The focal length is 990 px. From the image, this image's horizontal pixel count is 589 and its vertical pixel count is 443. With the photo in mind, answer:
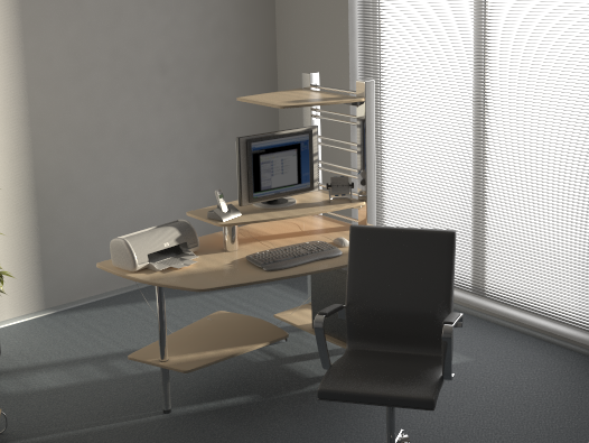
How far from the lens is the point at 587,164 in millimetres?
5582

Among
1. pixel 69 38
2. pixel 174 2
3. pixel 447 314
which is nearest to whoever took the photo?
pixel 447 314

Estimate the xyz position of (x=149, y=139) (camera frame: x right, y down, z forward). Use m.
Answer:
(-0.98, -0.56, 6.77)

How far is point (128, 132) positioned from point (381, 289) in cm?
278

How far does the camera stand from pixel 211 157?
712 centimetres

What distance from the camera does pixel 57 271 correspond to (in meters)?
6.55

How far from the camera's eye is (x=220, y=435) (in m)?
4.92

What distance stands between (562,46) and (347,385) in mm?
2417

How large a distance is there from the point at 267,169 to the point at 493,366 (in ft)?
5.43

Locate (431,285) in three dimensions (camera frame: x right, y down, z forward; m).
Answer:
(0.61, 0.28, 4.43)

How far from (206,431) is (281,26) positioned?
332cm

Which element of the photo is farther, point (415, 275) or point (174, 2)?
point (174, 2)

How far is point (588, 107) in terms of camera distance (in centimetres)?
534

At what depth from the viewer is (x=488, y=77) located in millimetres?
6010

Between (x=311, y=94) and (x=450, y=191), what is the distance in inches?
55.4

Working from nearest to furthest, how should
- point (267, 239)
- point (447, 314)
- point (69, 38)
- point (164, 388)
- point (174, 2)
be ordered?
point (447, 314), point (164, 388), point (267, 239), point (69, 38), point (174, 2)

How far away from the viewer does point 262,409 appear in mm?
5153

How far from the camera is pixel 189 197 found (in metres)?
7.08

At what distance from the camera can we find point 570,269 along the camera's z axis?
568 centimetres

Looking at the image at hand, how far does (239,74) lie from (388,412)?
11.2ft

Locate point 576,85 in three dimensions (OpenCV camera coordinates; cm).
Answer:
(156, -75, 539)

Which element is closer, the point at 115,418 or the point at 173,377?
the point at 115,418

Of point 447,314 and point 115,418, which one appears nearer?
point 447,314
